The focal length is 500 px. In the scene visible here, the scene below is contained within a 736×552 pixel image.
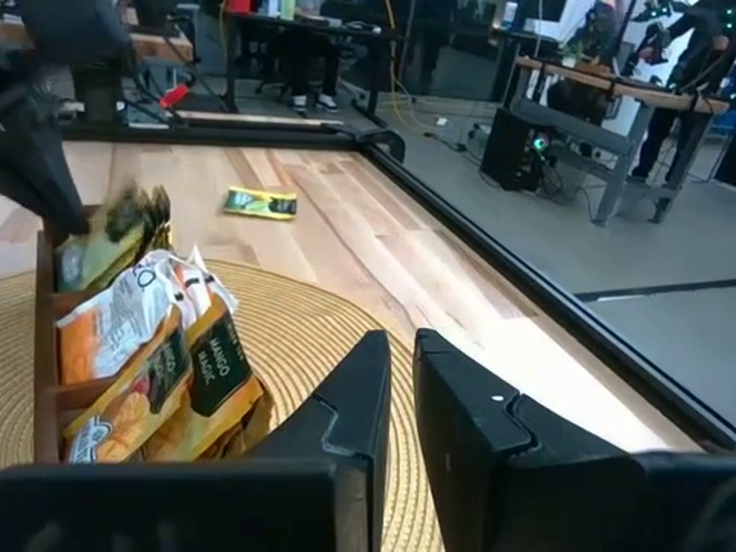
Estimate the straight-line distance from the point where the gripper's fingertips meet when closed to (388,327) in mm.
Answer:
278

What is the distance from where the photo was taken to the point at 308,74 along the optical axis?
4200 mm

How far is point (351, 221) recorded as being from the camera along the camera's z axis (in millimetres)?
547

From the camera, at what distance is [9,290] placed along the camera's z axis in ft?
1.14

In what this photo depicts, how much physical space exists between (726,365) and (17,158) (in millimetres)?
2402

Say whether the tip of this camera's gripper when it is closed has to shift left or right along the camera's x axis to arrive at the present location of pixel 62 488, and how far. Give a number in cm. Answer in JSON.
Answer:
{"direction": "left", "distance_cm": 3.1}

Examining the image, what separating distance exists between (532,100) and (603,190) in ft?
2.61

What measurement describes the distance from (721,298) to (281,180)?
267.5 centimetres

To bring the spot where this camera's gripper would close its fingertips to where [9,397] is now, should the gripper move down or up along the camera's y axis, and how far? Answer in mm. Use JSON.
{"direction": "down", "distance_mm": 49}

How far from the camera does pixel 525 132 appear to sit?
3287 mm

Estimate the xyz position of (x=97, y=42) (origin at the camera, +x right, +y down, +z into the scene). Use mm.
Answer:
(-138, -120, 251)

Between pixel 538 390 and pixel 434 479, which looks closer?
pixel 434 479

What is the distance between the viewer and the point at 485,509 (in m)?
0.06

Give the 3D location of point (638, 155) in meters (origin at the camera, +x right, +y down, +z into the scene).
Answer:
(1.710, -0.761, 3.146)

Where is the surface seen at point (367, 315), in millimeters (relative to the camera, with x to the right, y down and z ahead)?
(-1, 31, 397)

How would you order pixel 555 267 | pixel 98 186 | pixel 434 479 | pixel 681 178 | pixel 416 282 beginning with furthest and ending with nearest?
pixel 681 178 → pixel 555 267 → pixel 98 186 → pixel 416 282 → pixel 434 479

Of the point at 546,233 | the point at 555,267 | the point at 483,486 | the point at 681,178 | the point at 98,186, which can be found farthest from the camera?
the point at 681,178

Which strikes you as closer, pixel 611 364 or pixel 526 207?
pixel 611 364

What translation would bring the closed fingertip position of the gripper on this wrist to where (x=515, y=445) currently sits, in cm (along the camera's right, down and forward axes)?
(0.8, 0.3, -4.9)

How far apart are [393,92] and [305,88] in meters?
0.86

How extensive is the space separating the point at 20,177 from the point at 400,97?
4.70 m

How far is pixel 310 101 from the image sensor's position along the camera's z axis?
4.33m

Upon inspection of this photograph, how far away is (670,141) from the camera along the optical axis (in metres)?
3.38

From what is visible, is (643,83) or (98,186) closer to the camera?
(98,186)

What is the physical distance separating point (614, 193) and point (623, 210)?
0.35 metres

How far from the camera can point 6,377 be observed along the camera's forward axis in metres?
0.28

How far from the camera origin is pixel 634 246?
2.95 m
